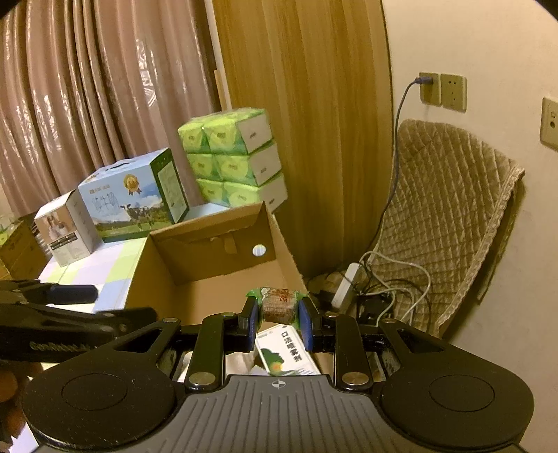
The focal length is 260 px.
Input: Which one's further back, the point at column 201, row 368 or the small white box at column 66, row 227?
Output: The small white box at column 66, row 227
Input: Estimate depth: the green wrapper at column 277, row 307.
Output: 5.3 in
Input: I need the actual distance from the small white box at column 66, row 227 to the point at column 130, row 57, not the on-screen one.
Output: 44.5 in
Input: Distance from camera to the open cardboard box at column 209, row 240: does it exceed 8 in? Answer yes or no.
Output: Yes
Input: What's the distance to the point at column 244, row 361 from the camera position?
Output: 11.6 in
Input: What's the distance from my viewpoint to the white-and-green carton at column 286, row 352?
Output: 12.2 in
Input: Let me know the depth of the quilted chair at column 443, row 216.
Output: 22.1 in
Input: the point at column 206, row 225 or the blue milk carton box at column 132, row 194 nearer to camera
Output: The point at column 206, row 225
